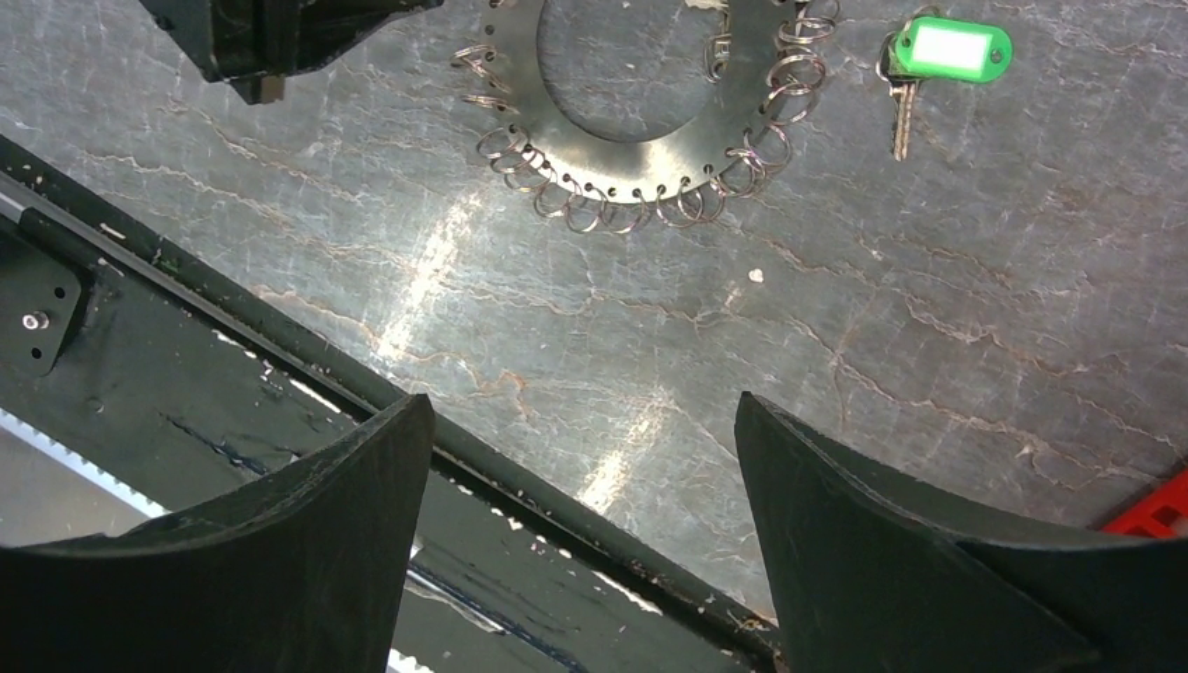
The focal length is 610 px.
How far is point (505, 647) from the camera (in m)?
0.344
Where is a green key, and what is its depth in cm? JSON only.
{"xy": [954, 49], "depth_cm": 25.2}
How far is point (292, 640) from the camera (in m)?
0.079
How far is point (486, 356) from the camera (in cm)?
31.2
